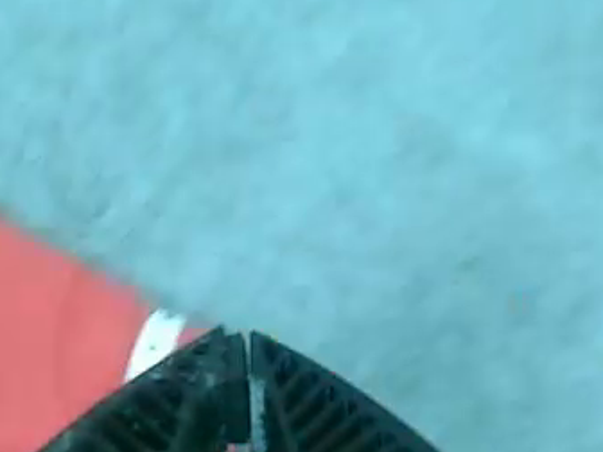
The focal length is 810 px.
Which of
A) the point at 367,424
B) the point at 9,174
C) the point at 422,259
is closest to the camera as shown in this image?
the point at 367,424

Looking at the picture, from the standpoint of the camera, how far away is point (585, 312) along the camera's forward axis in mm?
336

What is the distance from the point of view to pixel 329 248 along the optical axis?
0.965 ft

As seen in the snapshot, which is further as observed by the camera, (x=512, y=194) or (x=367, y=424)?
(x=512, y=194)

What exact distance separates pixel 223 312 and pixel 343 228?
56 millimetres

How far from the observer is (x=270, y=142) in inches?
11.52

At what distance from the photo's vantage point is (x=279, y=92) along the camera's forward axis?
0.298m

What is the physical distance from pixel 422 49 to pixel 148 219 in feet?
0.436

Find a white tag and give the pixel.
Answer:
[155,347]

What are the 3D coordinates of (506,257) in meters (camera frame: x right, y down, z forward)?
(0.082, 0.013, 0.326)

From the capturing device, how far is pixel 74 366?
0.251 metres

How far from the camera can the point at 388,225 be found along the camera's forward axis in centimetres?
30.6

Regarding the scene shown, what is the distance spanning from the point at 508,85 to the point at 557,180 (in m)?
0.045

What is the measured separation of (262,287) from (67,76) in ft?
0.314

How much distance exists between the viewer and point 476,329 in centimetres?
31.4

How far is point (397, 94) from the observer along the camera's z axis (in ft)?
1.043

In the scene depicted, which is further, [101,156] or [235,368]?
[101,156]

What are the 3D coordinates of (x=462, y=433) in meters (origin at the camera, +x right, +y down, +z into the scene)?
(0.060, 0.078, 0.303)
